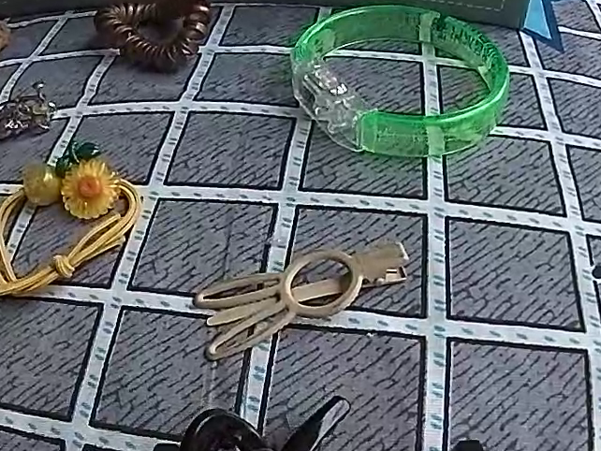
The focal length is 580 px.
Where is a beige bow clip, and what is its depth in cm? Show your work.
Location: (254, 309)
Edge pixels: (207, 324), (407, 255)
Apparent size = √((407 − 207)² + (324 − 255)²) = 212 px
Real size ≈ 5.3 cm
Distance = focal length × real size ÷ apparent size = 580 × 5.3 ÷ 212 = 14.5 cm
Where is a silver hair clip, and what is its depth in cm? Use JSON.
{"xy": [25, 114], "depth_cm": 19.2}
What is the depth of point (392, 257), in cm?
14.2
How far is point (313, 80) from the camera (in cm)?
17.5
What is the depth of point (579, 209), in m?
0.161
